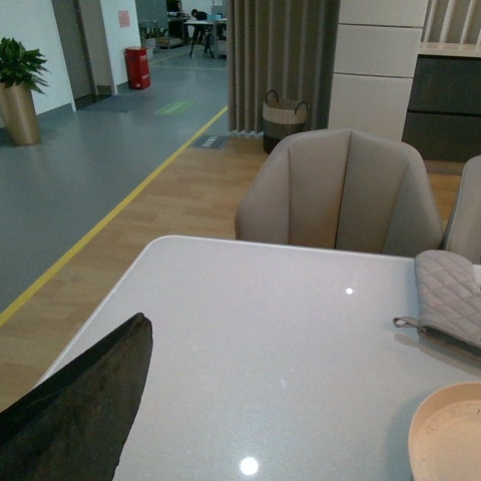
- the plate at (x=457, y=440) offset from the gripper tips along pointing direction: 19.5cm
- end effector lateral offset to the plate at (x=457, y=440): right 19.0cm
